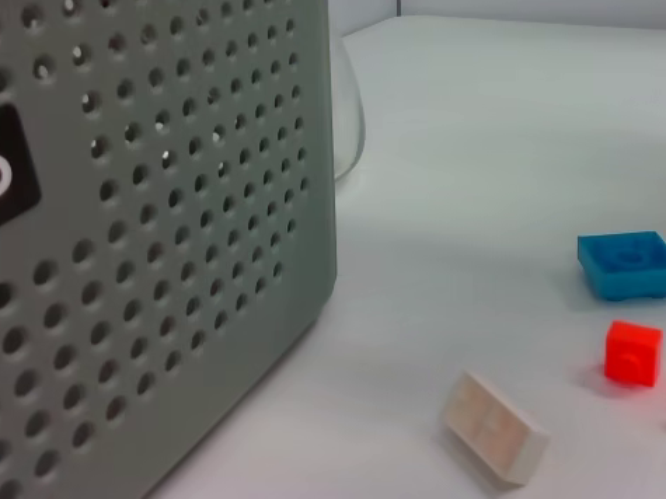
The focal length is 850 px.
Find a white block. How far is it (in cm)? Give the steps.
Position in the image: (494, 429)
Endpoints: (451, 389), (536, 469)
Size in pixels = √((536 − 451)² + (469 − 389)²) = 117 px
Real size ≈ 3.4 cm
Depth = focal length × real size / size in pixels = 850 × 3.4 / 117 = 24.7 cm
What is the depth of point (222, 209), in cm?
23.1
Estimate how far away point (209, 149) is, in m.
0.22
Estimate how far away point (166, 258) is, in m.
0.21
